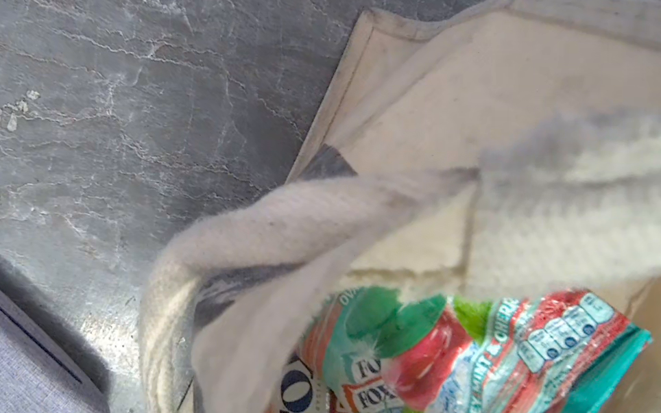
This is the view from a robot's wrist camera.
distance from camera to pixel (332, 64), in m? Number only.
0.330
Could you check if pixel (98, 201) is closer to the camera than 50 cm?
yes
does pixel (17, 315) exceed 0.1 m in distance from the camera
yes
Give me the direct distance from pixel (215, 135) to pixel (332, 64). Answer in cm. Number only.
9.4
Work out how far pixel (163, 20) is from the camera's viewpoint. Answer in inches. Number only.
10.9
